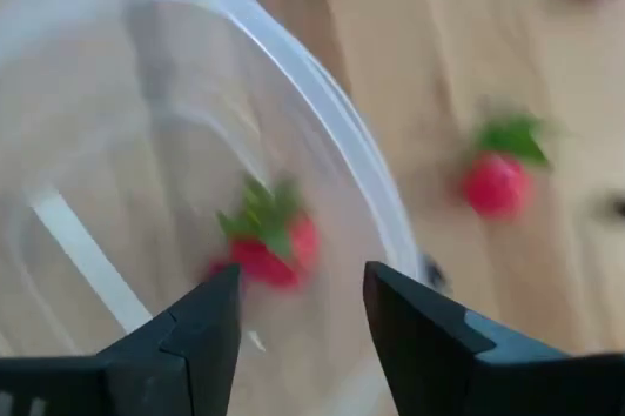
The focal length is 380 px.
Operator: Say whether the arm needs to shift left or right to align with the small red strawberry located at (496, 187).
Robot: Right.
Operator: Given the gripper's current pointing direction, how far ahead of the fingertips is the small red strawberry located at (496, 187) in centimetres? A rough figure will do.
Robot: 5 cm.
